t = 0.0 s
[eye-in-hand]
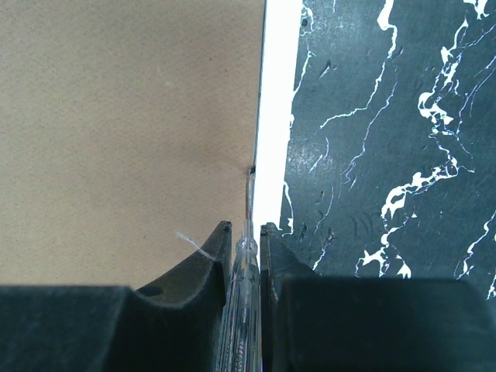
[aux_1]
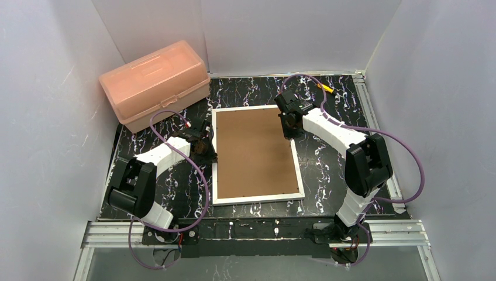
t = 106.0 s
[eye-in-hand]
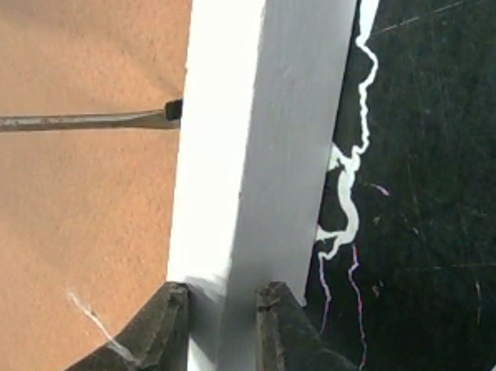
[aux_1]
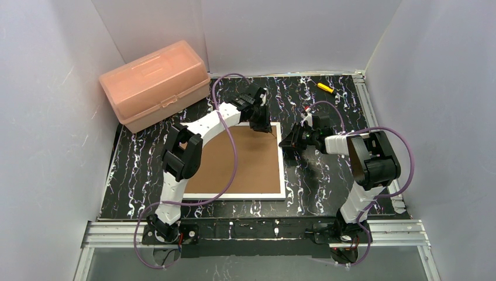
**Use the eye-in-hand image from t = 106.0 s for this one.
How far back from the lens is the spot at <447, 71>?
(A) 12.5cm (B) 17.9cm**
(A)

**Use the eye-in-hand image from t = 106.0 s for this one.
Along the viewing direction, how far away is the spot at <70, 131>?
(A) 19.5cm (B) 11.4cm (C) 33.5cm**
(A)

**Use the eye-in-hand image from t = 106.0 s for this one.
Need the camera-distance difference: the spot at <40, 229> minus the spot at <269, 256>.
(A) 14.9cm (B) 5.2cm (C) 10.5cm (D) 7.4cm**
(D)

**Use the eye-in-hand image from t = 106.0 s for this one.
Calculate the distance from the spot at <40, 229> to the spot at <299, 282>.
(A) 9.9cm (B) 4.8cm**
(A)

